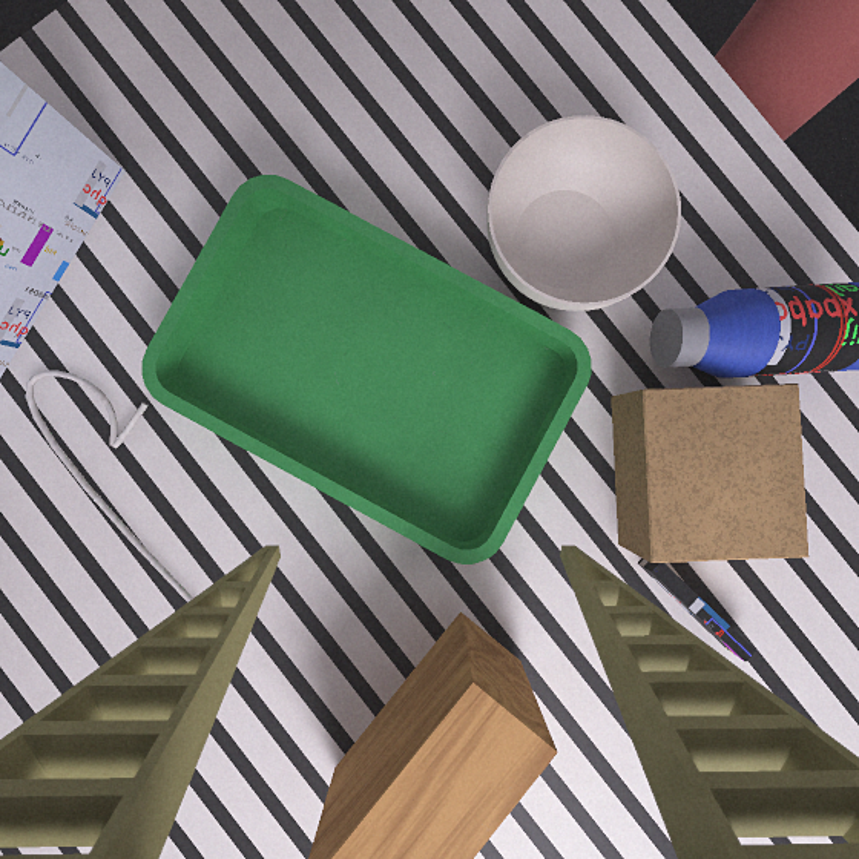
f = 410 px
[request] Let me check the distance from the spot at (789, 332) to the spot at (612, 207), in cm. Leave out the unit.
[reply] 10.9
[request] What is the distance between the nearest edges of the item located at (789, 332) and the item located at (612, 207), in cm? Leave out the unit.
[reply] 1.7
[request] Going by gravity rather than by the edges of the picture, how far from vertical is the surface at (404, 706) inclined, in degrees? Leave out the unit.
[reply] 0
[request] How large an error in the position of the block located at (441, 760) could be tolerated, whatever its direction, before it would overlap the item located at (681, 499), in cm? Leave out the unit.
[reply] 8.6
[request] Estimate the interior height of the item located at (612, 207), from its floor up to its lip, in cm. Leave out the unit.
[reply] 3.0
